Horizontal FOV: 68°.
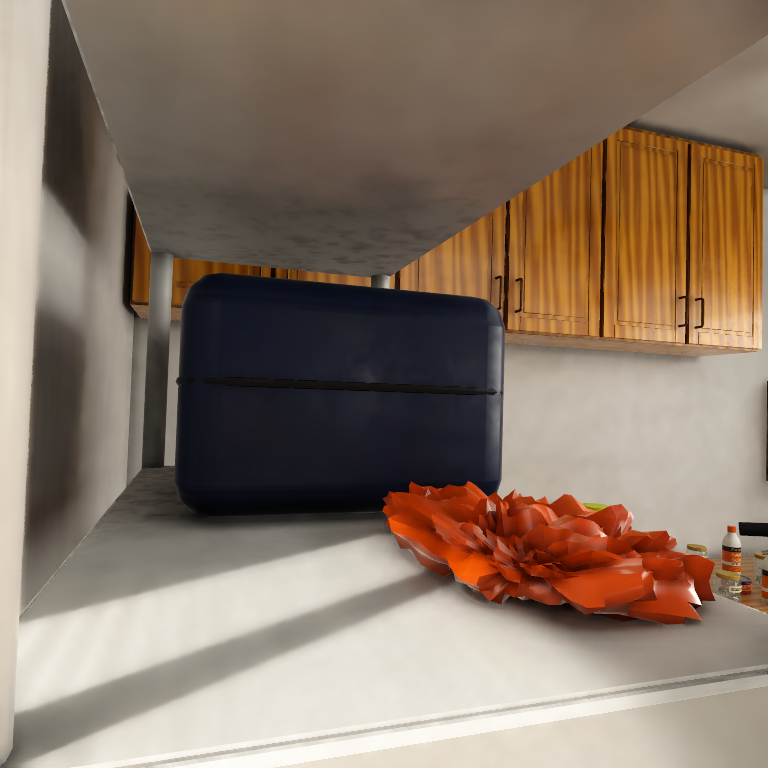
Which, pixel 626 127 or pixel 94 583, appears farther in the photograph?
pixel 626 127

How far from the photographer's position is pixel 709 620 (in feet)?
1.268

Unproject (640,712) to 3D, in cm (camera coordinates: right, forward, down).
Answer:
(12.8, 28.4, 16.4)

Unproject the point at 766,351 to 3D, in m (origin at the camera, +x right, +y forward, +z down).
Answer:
(1.870, 2.777, -0.159)

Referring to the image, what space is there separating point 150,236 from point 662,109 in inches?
76.64

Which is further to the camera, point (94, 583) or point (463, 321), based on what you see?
point (463, 321)

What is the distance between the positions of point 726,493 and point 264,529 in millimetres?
2727

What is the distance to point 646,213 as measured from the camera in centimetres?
217.0

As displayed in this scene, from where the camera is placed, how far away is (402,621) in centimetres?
36.8

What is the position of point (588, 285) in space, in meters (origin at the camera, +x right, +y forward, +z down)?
(0.751, 2.085, -0.362)

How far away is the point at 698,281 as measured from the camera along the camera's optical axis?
224.0cm

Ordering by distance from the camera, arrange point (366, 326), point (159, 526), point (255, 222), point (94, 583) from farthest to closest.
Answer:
1. point (255, 222)
2. point (366, 326)
3. point (159, 526)
4. point (94, 583)

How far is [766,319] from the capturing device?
2781 millimetres

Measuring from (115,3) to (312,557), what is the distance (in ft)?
1.518

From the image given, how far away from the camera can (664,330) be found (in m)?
2.183

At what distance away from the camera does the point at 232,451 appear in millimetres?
635

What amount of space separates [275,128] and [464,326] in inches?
12.55

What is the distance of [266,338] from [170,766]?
1.560 ft

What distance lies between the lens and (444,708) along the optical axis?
0.264m

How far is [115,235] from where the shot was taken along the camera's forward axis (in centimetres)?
145.7

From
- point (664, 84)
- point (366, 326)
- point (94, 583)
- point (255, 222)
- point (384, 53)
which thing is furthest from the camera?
point (255, 222)

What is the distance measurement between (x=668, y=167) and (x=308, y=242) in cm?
181.3

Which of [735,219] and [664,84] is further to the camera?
[735,219]
